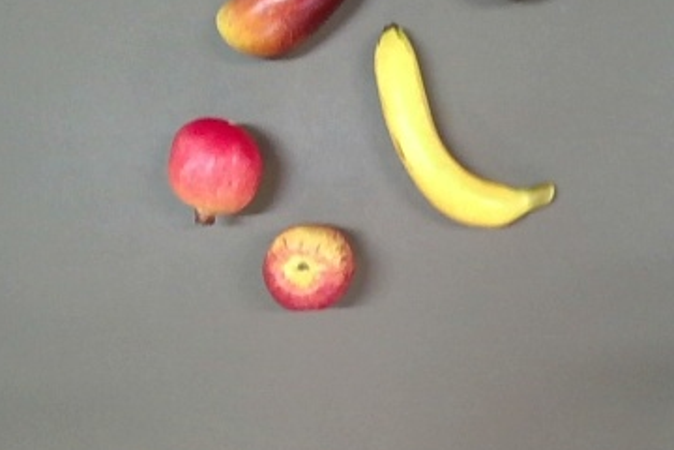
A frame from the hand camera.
If the banana were knocked directly away from the apple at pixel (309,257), would it slide toward the left or right edge of the picture? -> Right
Suppose the robot is aiming for the banana but is positioned above the apple by mistake. To fix this, should it move right or left? -> Right
